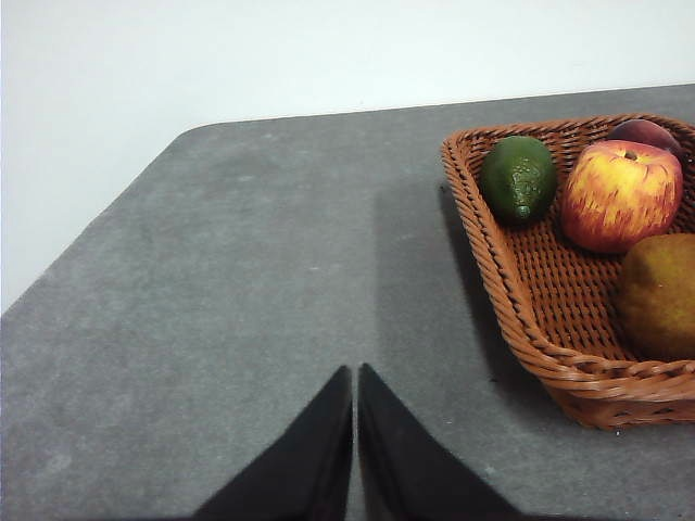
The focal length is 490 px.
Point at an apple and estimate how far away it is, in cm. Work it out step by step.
Location: (623, 190)
Opposite edges: (604, 252), (638, 143)
Size in the image = sqrt((638 - 604)**2 + (252 - 143)**2) = 114 px
True size ~ 7.5 cm
Distance = focal length * true size / size in the image = 490 * 7.5 / 114 = 32.2 cm
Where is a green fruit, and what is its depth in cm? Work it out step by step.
Location: (517, 173)
Opposite edges: (480, 180), (556, 180)
Size in the image = 556 - 480 = 76 px
True size ~ 5.3 cm
Distance = focal length * true size / size in the image = 490 * 5.3 / 76 = 34.2 cm
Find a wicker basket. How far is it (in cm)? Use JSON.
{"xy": [551, 288], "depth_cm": 31.3}
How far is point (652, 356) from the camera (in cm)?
24.3
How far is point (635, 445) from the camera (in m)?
0.229
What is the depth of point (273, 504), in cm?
6.9
